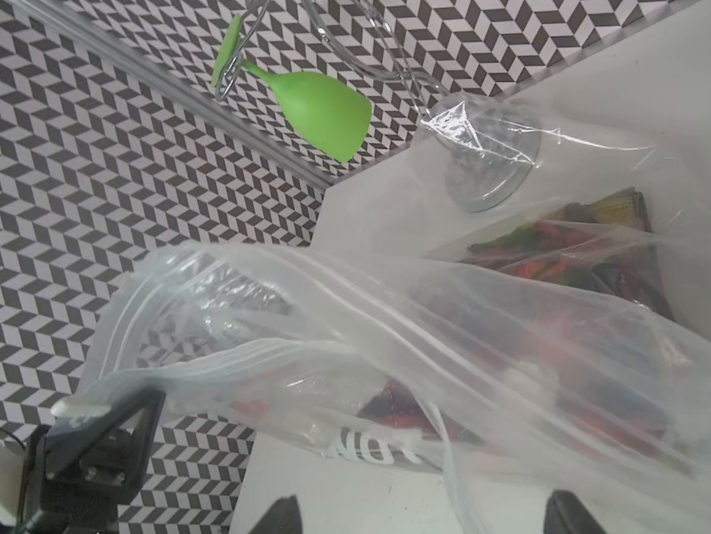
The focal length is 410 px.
Please report the distance between the lens and pixel column 158, row 1. Answer in centimetres.
Answer:
~63.6 cm
If I drew a straight line from pixel column 50, row 458 to pixel column 329, row 520, how long would it be? Answer in centimetres.
Answer:
~34.6 cm
Find the distance between pixel column 182, row 85 and the camera. Answer in centimetres.
Answer:
~80.0 cm
How far does the camera sit from pixel column 650, row 100? Answer in centimetres.
Answer:
~39.1 cm
For this image, is pixel column 81, row 181 less than 95 cm away from the camera?
Answer:
yes
Pick the farther one: pixel column 329, row 520 or pixel column 50, row 458.
Answer:
pixel column 329, row 520
Estimate the distance between the camera and pixel column 203, row 457. Answer in centimetres.
Answer:
~79.1 cm
